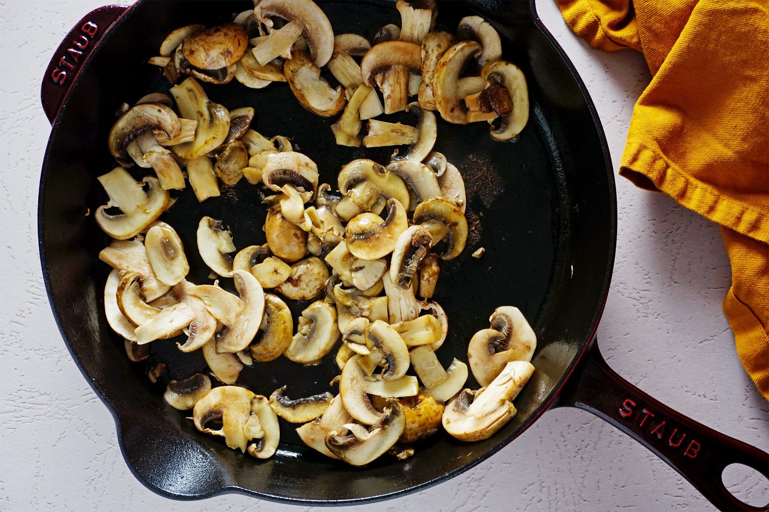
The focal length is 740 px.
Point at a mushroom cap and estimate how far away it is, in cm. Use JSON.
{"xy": [141, 126], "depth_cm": 39.7}
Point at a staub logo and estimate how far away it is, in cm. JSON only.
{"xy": [660, 428], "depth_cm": 35.1}
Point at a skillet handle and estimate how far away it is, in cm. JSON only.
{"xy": [74, 56], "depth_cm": 37.6}
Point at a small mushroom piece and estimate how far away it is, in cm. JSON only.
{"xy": [487, 405], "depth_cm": 38.1}
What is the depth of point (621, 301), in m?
0.41
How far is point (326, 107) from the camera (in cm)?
40.4
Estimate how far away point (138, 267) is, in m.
0.40
